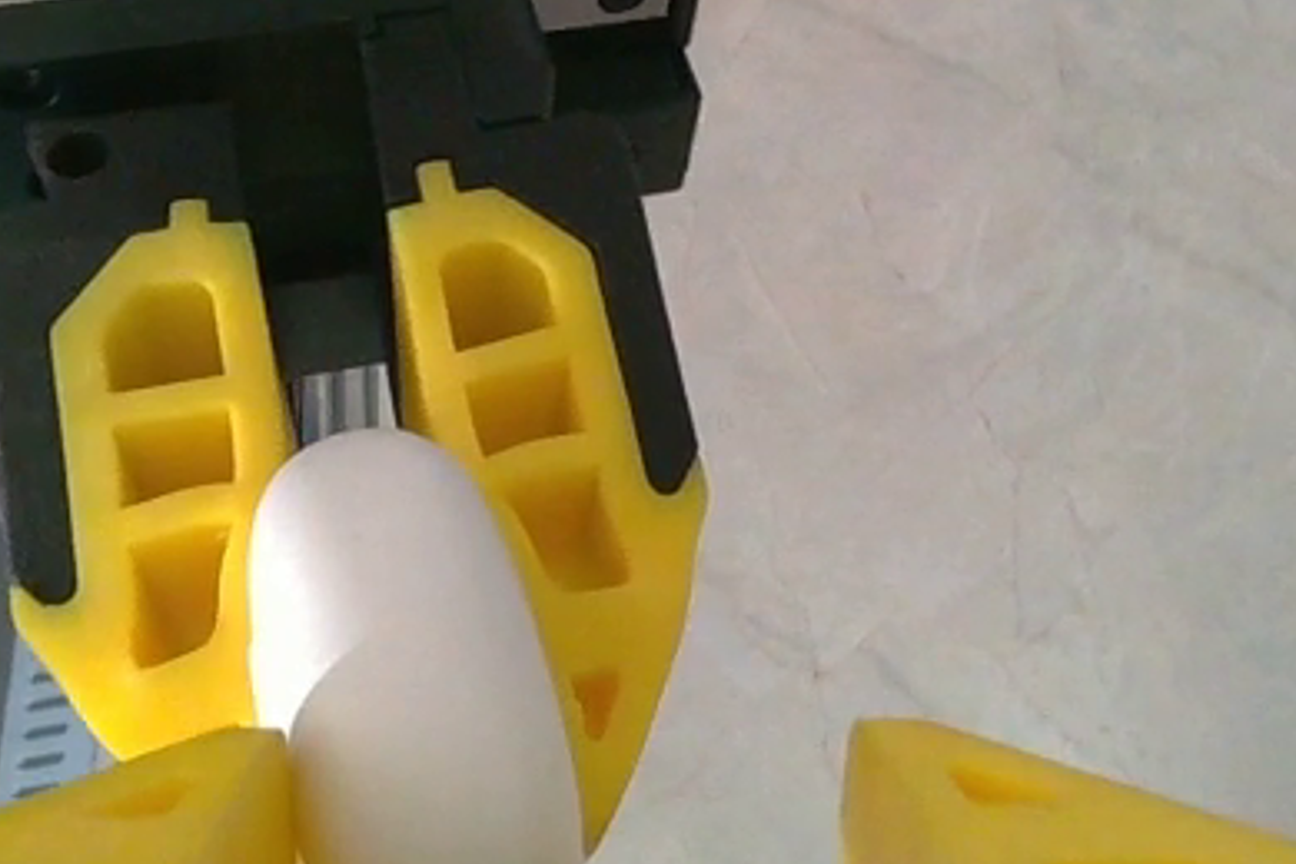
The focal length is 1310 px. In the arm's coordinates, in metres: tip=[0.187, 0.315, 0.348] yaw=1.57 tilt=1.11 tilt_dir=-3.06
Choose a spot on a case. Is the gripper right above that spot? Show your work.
Case: at (420, 712)
Going straight down, the gripper lands at: (570, 792)
Error right in the picture ≈ -0.009 m
Error up in the picture ≈ 0.003 m
Picture right, in the arm's axes = (cos(yaw), sin(yaw)) = (cos(1.57), sin(1.57)) = (0.001, 1.000)
Picture up, in the arm's axes = (-sin(yaw), cos(yaw)) = (-1.000, 0.001)
Move = error right * picture right + error up * picture up = -0.009 * (0.001, 1.000) + 0.003 * (-1.000, 0.001) = (-0.003, -0.009) m
New position = tip + move = (0.187, 0.315) + (-0.003, -0.009) = (0.184, 0.306) m
Distance to move = sqrt((-0.003)^2 + (-0.009)^2) = 0.009 m
Lined up (within 0.02 m)? 0.009 < 0.02, so yes
